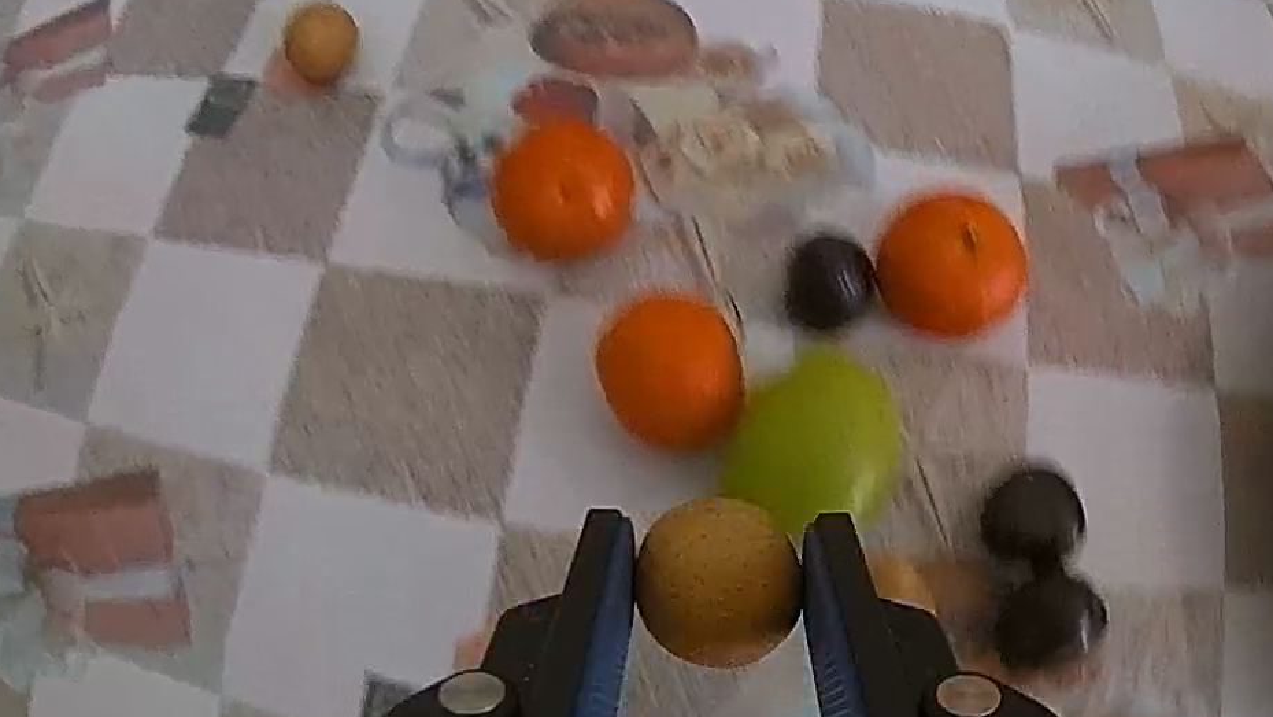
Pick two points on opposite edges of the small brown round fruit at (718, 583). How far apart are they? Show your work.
Actual size ≈ 2.5 cm
Endpoints: (718, 496), (718, 668)
Apparent size = 668 − 496 = 172 px
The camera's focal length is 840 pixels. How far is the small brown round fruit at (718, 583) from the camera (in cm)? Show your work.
Depth = focal length × actual size / apparent size = 840 × 2.5 / 172 = 12.2 cm
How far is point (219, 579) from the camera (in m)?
0.185
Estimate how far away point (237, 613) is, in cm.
18.2
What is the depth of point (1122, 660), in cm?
19.1
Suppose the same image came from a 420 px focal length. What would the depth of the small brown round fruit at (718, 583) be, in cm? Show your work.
Depth = focal length × actual size / apparent size = 420 × 2.5 / 172 = 6.1 cm
